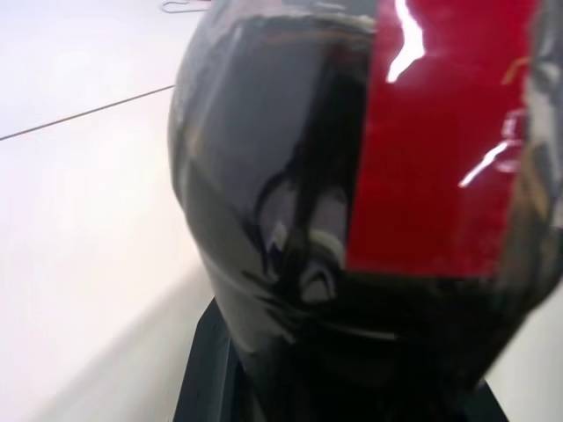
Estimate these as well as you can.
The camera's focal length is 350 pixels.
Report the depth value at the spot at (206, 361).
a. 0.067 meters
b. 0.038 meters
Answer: a
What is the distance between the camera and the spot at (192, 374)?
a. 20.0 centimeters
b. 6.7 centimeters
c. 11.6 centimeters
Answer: b
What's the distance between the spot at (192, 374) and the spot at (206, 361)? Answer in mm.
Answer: 4 millimeters.
